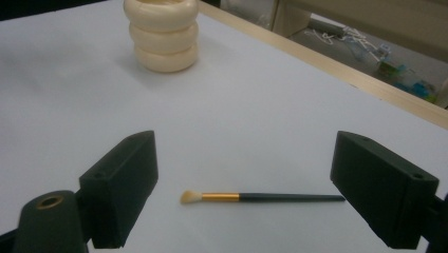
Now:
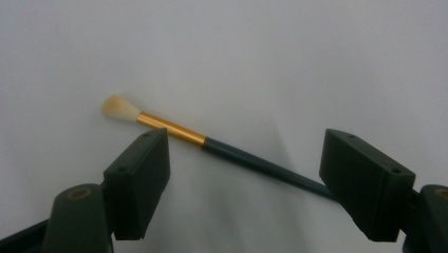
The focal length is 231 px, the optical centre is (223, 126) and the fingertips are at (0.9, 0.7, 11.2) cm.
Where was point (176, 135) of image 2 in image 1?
[223, 197]
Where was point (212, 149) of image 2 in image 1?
[244, 197]
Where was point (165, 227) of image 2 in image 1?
out of view
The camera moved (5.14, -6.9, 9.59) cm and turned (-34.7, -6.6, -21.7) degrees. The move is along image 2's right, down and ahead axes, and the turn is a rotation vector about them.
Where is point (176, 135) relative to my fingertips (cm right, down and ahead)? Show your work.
Same point in image 1: (223, 197)
Lens distortion: small
With the camera's turn undone = (223, 197) rotated by (34.7, 6.6, 21.7) degrees = (251, 56)
Parallax in y = 56 - 135 = -79 px
Pixels from centre = 56 - 126 = -70 px
Depth = (focal length × move down - pixels from centre × move ahead) / parallax = (231 × (-6.9) - (-70) × 9.59) / (-79) = (-1593.9 - (-671.3)) / (-79) = -922.6 / (-79) = 11.7 cm
Right of the camera = (x - centre x) × depth / focal length = (176 - 223) × 11.7 / 231 = -2.4 cm
Down from the camera = (y - centre y) × depth / focal length = (135 - 126) × 11.7 / 231 = 0.5 cm
Offset = (right, down, depth) - fingertips = (-2.4, 0.5, 11.7) - (0.9, 0.7, 11.2) = (-3.3, -0.2, 0.5) cm
If I closed now, would that point be between the fingertips? maybe
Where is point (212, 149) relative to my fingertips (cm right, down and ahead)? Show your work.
Same point in image 1: (244, 197)
Lens distortion: small
With the camera's turn undone = (244, 197) rotated by (34.7, 6.6, 21.7) degrees = (270, 64)
Parallax in y = 64 - 149 = -85 px
Pixels from centre = 64 - 126 = -62 px
Depth = (focal length × move down - pixels from centre × move ahead) / parallax = (231 × (-6.9) - (-62) × 9.59) / (-85) = (-1593.9 - (-594.58)) / (-85) = -999.32 / (-85) = 11.8 cm
Right of the camera = (x - centre x) × depth / focal length = (212 - 223) × 11.8 / 231 = -0.6 cm
Down from the camera = (y - centre y) × depth / focal length = (149 - 126) × 11.8 / 231 = 1.2 cm
Offset = (right, down, depth) - fingertips = (-0.6, 1.2, 11.8) - (0.9, 0.7, 11.2) = (-1.5, 0.5, 0.6) cm
If I closed now, would that point be between the fingertips? yes
